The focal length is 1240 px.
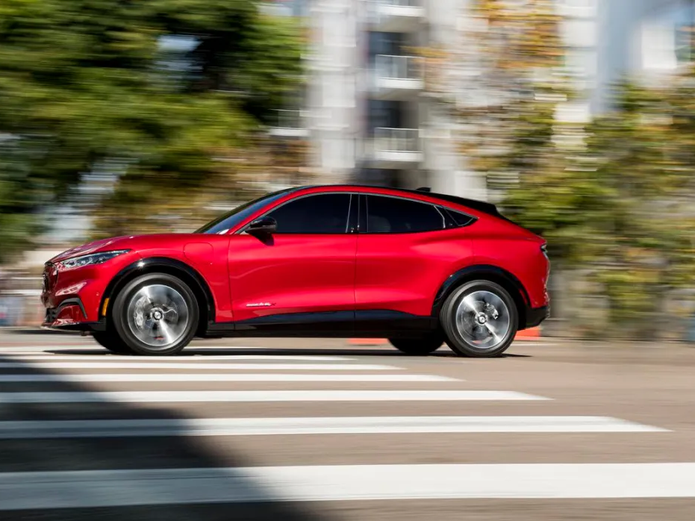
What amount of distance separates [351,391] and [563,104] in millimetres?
9862

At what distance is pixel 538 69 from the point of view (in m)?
16.8

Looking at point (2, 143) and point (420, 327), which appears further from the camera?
point (2, 143)

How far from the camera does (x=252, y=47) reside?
1846 centimetres

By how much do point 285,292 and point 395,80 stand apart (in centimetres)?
3786

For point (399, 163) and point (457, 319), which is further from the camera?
point (399, 163)

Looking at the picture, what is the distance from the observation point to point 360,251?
1102 cm

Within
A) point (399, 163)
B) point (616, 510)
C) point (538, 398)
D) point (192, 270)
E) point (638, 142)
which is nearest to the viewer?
point (616, 510)

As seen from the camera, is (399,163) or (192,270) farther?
(399,163)

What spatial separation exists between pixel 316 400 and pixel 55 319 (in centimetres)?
419

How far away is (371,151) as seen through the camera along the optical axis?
152 ft

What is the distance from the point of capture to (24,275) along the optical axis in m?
17.2

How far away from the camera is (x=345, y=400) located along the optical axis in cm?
711

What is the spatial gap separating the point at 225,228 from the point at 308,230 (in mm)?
751

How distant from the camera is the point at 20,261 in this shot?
16610 millimetres

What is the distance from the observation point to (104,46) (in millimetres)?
16743

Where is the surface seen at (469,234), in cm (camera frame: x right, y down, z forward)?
(113, -25, 1146)

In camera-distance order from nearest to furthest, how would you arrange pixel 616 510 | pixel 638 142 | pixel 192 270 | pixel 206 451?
pixel 616 510
pixel 206 451
pixel 192 270
pixel 638 142

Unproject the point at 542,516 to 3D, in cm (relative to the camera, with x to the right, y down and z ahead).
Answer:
(61, 81, 389)

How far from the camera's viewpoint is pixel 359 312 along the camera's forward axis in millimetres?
10923

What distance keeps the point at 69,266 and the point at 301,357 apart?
7.07ft

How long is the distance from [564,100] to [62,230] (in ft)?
23.2

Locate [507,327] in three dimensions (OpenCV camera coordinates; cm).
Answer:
(148, 62, 1144)
